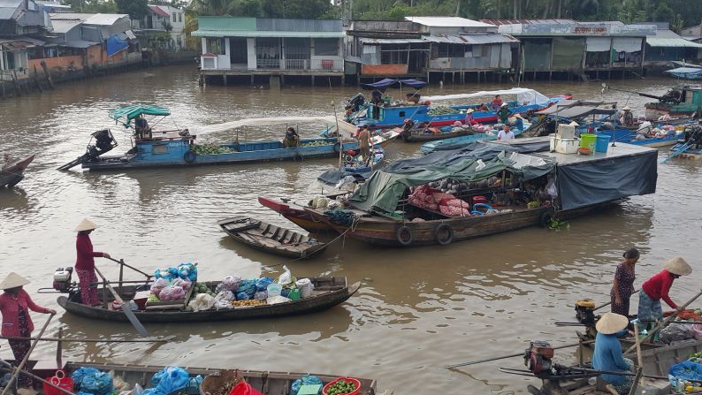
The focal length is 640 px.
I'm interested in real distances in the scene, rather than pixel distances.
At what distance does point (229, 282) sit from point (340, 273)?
260 cm

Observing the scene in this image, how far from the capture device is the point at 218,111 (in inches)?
1269

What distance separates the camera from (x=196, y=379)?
7.79m

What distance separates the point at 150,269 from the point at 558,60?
3882 cm

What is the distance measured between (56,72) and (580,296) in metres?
39.7

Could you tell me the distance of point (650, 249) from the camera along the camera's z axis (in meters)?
13.5

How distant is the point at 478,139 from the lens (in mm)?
23333

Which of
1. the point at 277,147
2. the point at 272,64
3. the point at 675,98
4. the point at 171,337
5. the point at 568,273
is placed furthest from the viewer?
the point at 272,64

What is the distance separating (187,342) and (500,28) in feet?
129

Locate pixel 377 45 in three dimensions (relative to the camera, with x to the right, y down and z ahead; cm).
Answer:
(165, -963, 4014)

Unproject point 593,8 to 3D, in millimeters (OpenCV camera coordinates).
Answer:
(20816, -16225, 54229)

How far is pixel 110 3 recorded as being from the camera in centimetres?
6205

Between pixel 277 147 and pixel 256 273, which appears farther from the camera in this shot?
pixel 277 147

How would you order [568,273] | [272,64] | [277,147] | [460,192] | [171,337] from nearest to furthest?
[171,337] → [568,273] → [460,192] → [277,147] → [272,64]

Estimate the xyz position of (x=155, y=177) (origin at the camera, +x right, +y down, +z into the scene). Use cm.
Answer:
(-606, -63, 1969)

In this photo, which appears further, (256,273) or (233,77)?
(233,77)

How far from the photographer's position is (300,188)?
1854 cm

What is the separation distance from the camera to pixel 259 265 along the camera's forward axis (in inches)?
503

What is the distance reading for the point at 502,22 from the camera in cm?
4597

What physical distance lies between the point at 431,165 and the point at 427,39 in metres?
28.4

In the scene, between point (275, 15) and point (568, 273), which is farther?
point (275, 15)

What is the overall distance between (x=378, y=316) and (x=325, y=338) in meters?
1.10

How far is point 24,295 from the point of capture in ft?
27.5
